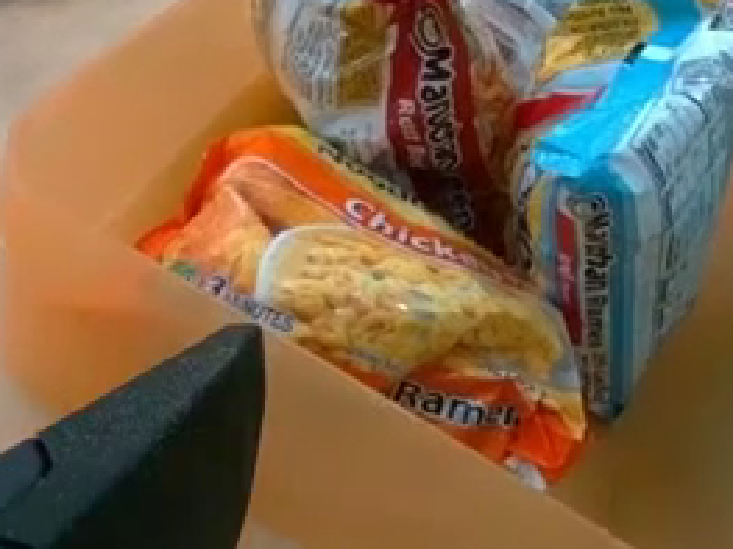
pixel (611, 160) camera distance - 0.20 m.
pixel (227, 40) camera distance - 0.26 m.
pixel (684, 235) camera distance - 0.23 m.
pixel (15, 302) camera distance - 0.20 m.
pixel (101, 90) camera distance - 0.21 m.
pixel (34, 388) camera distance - 0.22 m.
